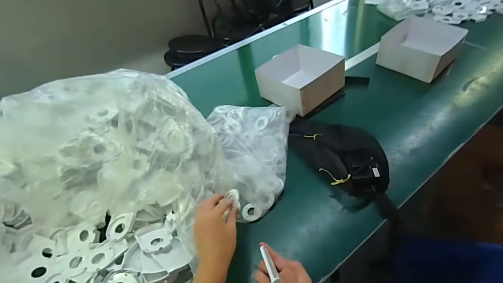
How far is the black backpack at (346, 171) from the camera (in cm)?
62.8
